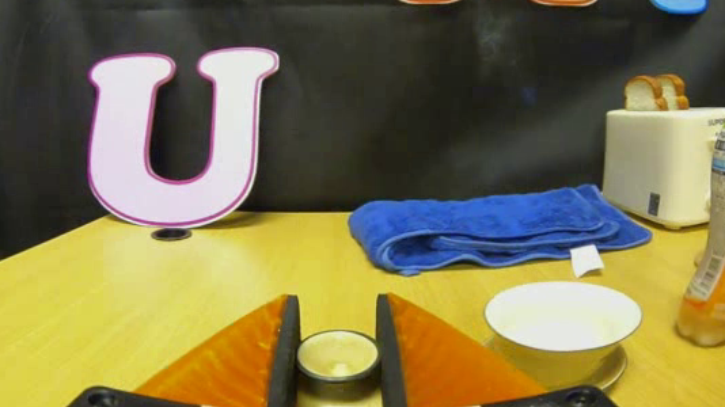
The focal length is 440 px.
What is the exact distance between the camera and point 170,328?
0.292 meters

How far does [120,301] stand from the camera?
1.051 ft

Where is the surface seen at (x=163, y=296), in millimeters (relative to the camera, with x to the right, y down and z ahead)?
(-168, 100, 345)

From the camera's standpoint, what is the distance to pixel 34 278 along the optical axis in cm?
32.5

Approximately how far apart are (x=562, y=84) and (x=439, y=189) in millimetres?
265

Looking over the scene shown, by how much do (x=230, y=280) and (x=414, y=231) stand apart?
0.188m

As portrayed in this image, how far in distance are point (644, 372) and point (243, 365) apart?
23.7cm

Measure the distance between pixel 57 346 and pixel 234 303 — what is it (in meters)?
0.154

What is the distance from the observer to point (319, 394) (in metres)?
0.112

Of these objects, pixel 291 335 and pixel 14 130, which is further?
pixel 14 130

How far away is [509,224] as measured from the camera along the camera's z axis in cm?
48.2

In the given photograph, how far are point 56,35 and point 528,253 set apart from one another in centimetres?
72.5

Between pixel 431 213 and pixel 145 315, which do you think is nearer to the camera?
pixel 145 315

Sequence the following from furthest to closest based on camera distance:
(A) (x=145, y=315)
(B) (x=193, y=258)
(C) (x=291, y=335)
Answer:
(B) (x=193, y=258) > (A) (x=145, y=315) > (C) (x=291, y=335)

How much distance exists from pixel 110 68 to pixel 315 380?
0.603 meters

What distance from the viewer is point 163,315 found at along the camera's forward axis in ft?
1.022

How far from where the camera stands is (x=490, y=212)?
529mm

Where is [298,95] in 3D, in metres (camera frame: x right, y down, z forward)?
(-0.091, -0.172, 0.591)

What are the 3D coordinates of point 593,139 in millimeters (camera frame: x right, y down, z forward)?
(373, -98, 624)

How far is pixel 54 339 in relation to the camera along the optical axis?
0.786 feet

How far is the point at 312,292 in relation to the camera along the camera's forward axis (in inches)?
14.94

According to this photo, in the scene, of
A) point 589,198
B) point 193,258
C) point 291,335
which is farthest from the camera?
point 589,198
